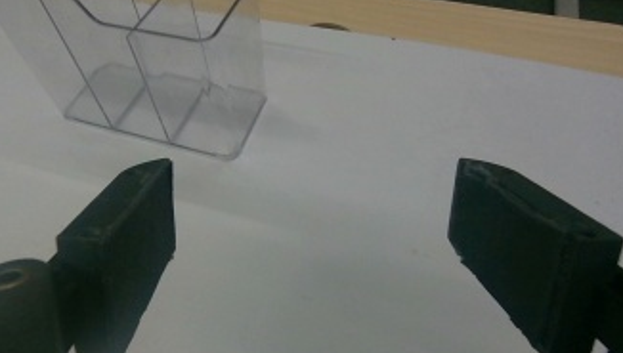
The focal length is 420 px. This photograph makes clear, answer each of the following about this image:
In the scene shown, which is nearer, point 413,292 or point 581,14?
point 413,292

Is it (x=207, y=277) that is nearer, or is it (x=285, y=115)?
(x=207, y=277)

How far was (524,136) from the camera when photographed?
10.16 inches

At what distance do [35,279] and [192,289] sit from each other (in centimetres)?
14.9

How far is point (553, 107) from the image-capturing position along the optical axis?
0.270m

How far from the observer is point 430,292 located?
203 millimetres

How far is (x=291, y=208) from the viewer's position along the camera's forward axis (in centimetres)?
22.7

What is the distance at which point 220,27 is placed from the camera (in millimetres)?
181

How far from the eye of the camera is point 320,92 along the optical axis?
0.909 feet

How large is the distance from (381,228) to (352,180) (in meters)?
0.032

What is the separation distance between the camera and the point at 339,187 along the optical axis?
0.235 metres

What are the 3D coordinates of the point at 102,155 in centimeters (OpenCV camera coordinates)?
(-12.8, -1.3, 24.3)

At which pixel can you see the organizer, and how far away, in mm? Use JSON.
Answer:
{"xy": [148, 54], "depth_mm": 190}

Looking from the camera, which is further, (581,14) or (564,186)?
(581,14)

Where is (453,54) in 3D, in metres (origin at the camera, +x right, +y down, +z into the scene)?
(0.098, -0.085, 0.295)

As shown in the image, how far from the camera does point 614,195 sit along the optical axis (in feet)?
0.778

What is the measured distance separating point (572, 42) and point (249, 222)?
298mm

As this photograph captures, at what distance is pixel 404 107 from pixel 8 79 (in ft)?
0.917
